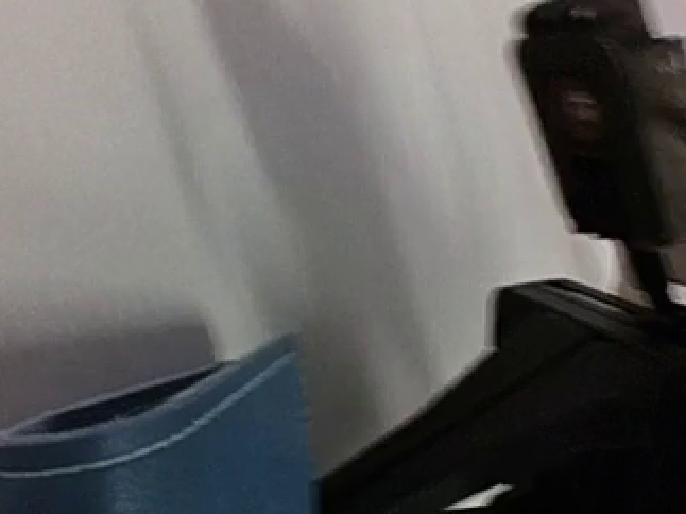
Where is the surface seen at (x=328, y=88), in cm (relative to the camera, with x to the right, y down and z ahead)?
(-0.4, -4.5, 19.2)

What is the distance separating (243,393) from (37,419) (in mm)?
29

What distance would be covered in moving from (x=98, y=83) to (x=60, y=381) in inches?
2.01

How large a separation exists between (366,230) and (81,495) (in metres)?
0.141

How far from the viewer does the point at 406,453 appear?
145 millimetres

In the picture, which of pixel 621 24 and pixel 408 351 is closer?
pixel 621 24

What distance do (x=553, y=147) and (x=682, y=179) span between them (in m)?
0.032

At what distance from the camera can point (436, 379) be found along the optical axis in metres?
0.227

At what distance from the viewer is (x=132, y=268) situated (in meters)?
0.121

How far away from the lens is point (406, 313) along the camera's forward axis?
0.215 metres

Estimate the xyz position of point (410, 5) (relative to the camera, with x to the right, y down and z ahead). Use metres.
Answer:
(0.025, -0.094, 0.260)

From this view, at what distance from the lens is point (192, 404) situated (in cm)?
8.5

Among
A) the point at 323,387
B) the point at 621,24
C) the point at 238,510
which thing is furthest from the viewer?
the point at 323,387

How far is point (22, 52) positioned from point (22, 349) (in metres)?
0.046

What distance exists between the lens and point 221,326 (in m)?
0.139

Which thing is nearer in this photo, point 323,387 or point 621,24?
point 621,24

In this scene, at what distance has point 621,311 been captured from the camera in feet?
0.567

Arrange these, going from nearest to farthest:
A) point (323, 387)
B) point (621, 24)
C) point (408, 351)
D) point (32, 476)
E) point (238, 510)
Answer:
point (32, 476)
point (238, 510)
point (621, 24)
point (323, 387)
point (408, 351)

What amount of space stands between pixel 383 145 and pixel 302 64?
46 millimetres

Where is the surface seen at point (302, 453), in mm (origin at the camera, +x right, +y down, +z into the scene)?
(-7, 34, 122)

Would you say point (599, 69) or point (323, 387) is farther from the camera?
point (323, 387)

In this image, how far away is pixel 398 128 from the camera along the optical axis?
0.761ft

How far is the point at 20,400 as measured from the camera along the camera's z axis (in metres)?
0.095
